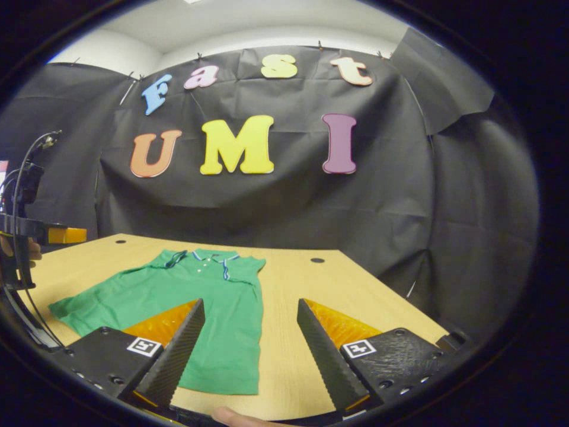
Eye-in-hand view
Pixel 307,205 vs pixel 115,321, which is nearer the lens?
Pixel 115,321
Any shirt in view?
Yes
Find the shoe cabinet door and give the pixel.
Not in view
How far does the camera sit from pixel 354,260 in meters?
0.790 m
